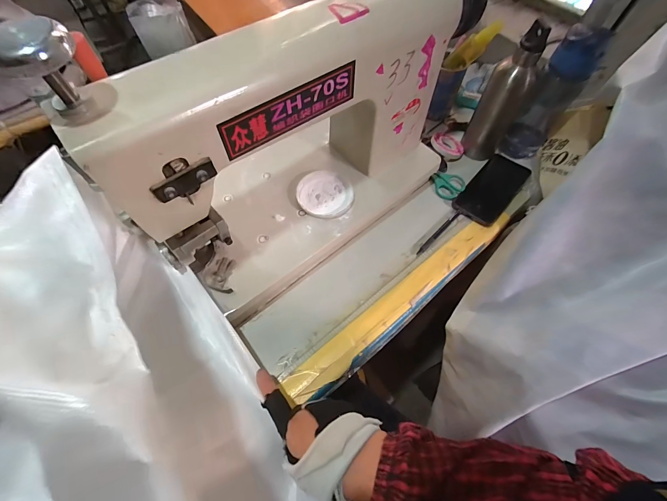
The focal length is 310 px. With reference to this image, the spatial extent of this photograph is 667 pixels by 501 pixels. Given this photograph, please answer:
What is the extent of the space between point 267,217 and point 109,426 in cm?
34.5

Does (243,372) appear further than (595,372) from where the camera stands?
No

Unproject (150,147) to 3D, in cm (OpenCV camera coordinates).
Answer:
(-14.8, -8.3, 25.1)

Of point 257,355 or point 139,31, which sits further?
point 139,31

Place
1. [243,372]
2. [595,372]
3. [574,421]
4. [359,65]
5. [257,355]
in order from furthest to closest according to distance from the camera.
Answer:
[574,421], [595,372], [257,355], [243,372], [359,65]

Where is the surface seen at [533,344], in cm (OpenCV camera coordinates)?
(35.2, 16.4, 54.5)

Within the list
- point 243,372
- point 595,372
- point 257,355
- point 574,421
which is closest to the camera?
point 243,372

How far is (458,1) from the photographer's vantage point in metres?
0.380

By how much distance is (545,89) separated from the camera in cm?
55.2

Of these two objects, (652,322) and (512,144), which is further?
(512,144)

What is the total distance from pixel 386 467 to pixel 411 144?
18.62 inches

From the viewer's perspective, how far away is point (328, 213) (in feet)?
1.588

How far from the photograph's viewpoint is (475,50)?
561mm

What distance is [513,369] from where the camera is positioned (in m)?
0.564

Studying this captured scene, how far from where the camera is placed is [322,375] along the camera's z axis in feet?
1.401

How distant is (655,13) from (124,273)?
900mm

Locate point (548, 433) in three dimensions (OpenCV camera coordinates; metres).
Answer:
(0.413, 0.352, 0.599)

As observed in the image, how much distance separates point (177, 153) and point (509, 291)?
572 mm

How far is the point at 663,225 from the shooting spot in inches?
19.31

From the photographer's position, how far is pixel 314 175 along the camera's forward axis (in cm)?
52.9

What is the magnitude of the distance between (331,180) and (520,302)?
0.403 m

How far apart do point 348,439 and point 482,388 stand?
454 millimetres

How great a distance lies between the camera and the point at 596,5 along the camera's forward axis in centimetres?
58.5
